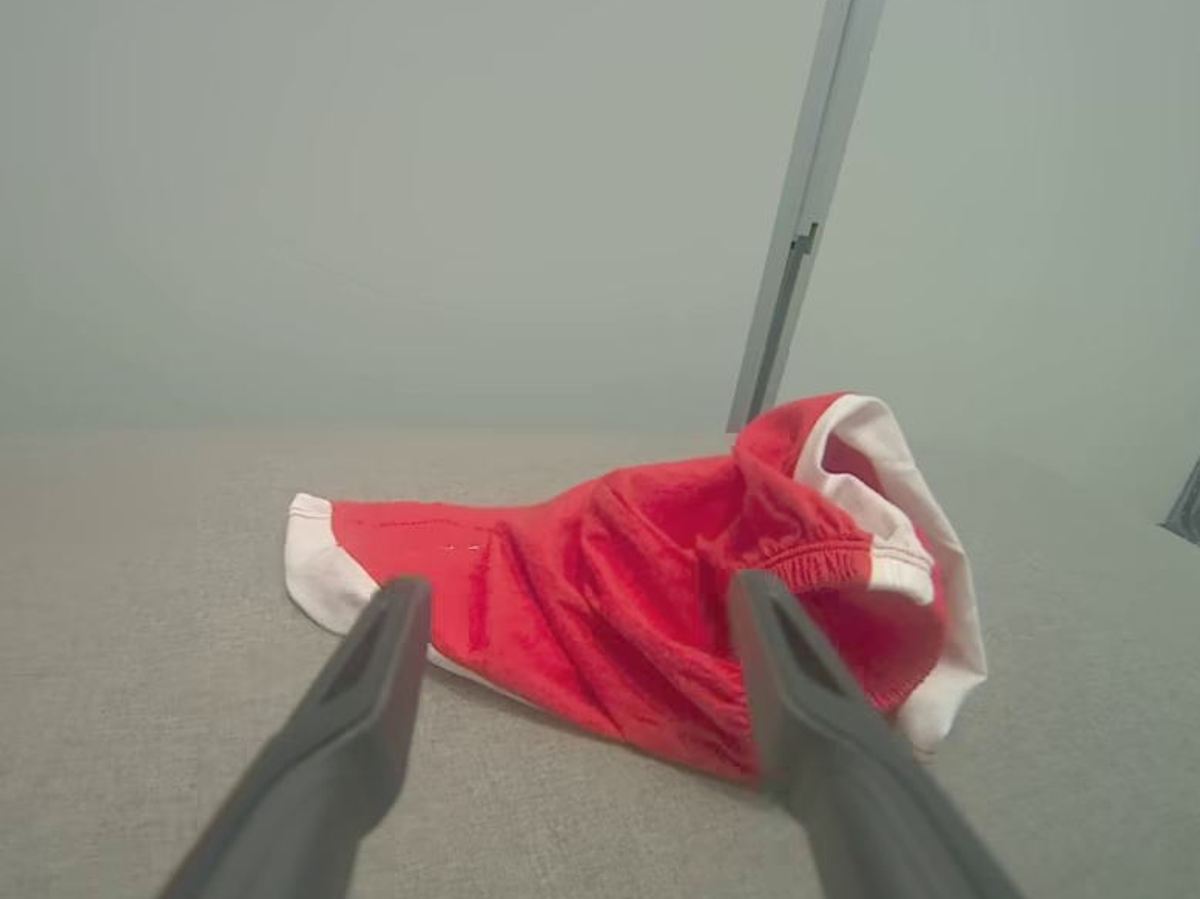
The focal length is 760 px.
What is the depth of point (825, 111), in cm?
80.8
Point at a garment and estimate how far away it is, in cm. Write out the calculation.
Pixel: (623, 599)
Endpoints: (608, 472), (663, 761)
Apparent size = sqrt((663 - 608)^2 + (761 - 472)^2) = 294 px
Real size: about 11.8 cm
Depth = focal length * real size / apparent size = 760 * 11.8 / 294 = 30.5 cm
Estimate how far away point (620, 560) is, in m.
0.303
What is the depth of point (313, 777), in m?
0.071
